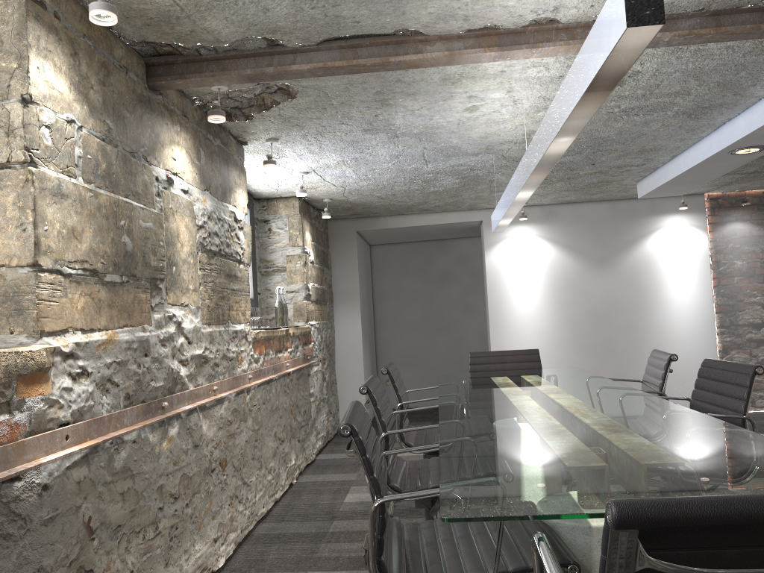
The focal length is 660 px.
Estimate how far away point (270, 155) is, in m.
3.724
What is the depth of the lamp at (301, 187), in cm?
463.0
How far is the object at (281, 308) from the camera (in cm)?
479.7
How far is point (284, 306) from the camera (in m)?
4.853
